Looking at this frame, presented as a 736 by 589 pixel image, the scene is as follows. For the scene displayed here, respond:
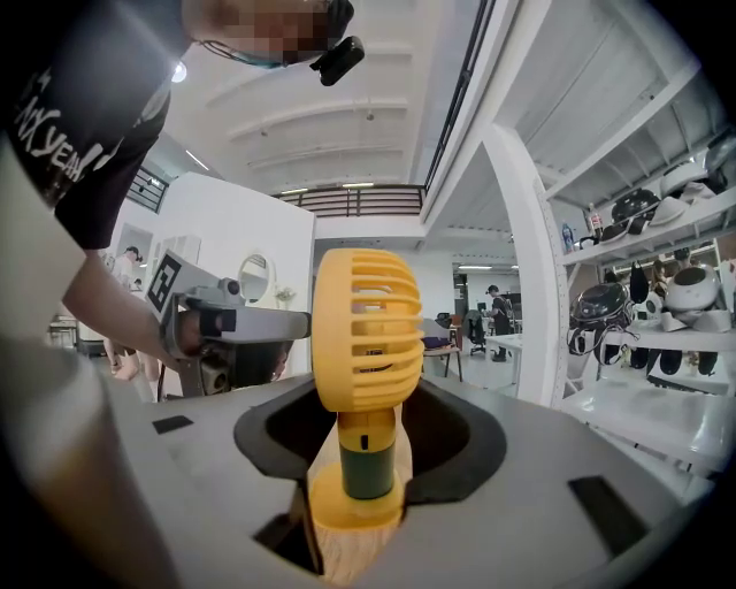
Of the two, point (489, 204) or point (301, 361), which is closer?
point (301, 361)

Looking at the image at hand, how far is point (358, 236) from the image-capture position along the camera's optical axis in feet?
11.59

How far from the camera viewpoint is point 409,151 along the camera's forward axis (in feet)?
14.09

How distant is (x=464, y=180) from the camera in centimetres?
174.7

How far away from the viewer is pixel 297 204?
12.498 ft

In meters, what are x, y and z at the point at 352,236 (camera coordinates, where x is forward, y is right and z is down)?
(3.539, -0.357, -1.123)

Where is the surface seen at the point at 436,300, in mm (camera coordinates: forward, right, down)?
(4470, 1798, 298)

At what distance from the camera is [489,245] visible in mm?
4307

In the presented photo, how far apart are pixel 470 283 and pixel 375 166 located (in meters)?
5.43

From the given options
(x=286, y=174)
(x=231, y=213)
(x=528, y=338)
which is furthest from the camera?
(x=286, y=174)

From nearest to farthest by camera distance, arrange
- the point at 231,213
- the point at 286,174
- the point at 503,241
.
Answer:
the point at 231,213 → the point at 503,241 → the point at 286,174

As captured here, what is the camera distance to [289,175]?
5.96 m

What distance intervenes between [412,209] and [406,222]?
0.42 m

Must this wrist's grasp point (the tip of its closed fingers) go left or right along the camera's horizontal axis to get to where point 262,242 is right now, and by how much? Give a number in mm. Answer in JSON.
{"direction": "left", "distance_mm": 1354}

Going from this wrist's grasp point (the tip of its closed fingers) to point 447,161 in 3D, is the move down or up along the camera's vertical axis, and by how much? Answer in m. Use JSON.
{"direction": "up", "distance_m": 1.672}

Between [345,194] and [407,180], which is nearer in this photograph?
[345,194]

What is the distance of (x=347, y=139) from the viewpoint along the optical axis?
177.88 inches

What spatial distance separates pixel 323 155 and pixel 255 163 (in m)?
2.70

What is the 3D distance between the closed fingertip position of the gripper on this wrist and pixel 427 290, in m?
4.68

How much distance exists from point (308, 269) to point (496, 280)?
5.94m

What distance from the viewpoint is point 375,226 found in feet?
11.65

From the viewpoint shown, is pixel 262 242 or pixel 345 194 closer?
pixel 262 242

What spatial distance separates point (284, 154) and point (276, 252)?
5.58 m

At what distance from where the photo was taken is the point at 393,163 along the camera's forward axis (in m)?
5.58

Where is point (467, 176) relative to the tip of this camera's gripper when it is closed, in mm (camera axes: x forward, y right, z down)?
(1565, 1164, -1391)

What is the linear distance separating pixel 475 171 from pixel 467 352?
13.524 feet

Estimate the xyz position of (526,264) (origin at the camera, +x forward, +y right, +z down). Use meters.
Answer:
(0.927, 1.056, -0.174)
